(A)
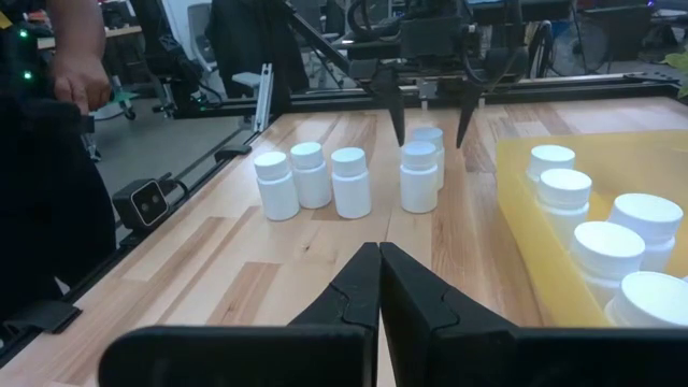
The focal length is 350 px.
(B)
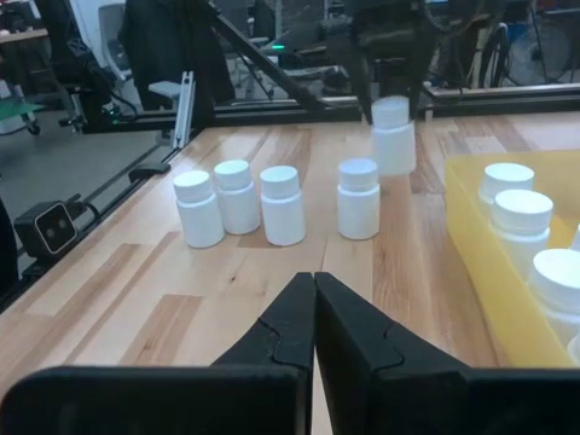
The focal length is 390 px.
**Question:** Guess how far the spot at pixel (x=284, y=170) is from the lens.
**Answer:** 37 cm

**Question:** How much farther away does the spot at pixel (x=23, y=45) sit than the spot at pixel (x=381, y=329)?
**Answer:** 332 cm

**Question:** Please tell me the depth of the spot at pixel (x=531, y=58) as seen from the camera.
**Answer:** 305 cm

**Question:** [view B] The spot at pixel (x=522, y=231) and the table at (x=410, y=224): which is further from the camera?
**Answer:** the table at (x=410, y=224)

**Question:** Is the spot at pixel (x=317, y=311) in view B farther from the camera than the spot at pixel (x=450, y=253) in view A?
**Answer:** no

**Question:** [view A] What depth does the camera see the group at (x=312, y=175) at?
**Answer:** 39 cm

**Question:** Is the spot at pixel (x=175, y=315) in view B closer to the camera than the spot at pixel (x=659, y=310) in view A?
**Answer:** no

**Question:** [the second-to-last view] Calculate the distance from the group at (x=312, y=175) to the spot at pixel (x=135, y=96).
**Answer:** 422 cm

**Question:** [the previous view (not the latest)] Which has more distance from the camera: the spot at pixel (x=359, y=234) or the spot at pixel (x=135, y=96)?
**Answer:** the spot at pixel (x=135, y=96)

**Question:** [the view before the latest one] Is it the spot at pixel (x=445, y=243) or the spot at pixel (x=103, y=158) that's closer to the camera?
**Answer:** the spot at pixel (x=445, y=243)

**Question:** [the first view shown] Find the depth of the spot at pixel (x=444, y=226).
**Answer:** 36 cm

